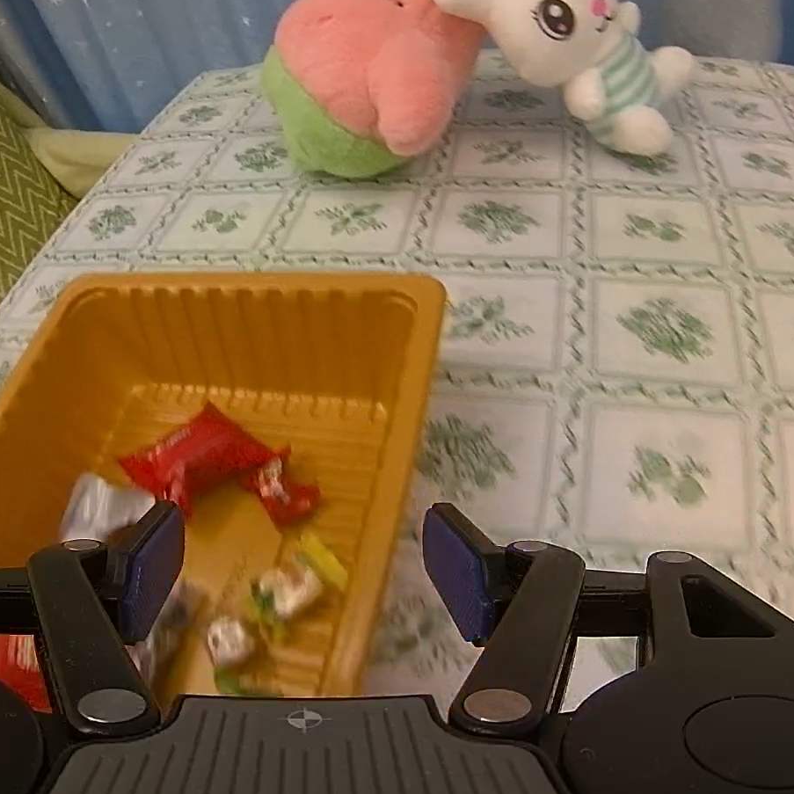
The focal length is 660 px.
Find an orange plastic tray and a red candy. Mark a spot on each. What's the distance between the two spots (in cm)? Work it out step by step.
Orange plastic tray: at (322, 363), depth ≈ 33.3 cm
Red candy: at (205, 450), depth ≈ 30.9 cm
Gap across the image ≈ 6.9 cm
Depth gap = 33.3 - 30.9 = 2.4 cm
Straight-line distance = sqrt(gap across the image^2 + depth gap^2) = sqrt(6.9^2 + 2.4^2) = 7.3 cm
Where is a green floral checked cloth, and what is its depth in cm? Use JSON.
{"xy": [737, 347], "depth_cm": 29.2}
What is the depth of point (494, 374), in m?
0.33
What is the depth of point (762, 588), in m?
0.21
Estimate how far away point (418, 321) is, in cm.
28.1
